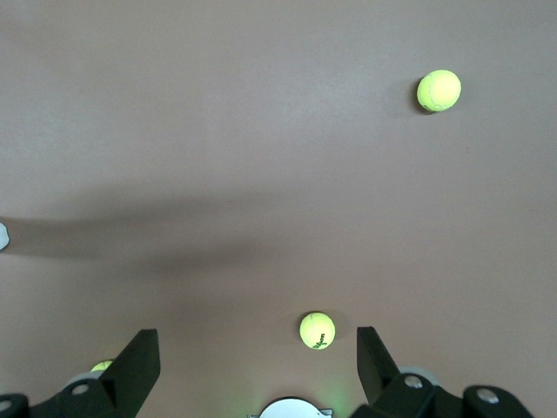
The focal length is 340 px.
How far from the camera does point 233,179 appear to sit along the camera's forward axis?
62.7 cm

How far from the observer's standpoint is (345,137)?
0.608m

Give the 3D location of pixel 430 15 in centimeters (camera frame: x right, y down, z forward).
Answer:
(25.3, -32.9, 56.3)

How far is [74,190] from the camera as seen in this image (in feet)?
2.086

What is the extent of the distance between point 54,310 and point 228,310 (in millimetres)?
361

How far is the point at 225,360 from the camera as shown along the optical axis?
0.708 meters

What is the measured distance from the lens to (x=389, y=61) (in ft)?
1.901

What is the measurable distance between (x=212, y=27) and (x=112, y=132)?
26.0cm

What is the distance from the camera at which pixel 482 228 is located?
2.098 ft

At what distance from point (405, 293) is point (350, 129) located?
1.122ft

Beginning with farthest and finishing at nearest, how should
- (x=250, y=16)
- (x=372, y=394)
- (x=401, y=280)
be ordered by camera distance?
(x=401, y=280) > (x=250, y=16) > (x=372, y=394)

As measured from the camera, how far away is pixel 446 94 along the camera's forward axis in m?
0.537

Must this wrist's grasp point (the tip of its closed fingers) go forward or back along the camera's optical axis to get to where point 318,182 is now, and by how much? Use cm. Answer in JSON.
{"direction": "forward", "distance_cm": 46.2}

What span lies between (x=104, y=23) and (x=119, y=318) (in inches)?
21.92

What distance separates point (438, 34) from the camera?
569 mm

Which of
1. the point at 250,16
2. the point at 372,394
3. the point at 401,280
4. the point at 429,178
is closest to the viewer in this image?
the point at 372,394

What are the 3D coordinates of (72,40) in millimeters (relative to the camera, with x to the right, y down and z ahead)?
(-362, -296, 580)

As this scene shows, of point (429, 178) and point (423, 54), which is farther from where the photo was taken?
point (429, 178)

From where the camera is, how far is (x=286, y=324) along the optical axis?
688 millimetres

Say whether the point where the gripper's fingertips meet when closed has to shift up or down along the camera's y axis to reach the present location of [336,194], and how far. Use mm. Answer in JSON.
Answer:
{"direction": "up", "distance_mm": 89}

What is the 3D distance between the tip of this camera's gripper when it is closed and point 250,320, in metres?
0.552

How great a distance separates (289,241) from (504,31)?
20.48 inches

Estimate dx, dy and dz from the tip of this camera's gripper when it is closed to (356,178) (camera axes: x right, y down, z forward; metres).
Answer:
(0.151, -0.119, 0.460)

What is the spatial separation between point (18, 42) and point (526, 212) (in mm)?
969

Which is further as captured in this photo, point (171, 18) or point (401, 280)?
point (401, 280)

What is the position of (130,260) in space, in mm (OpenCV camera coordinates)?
(-298, 100, 665)

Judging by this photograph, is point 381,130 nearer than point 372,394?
No
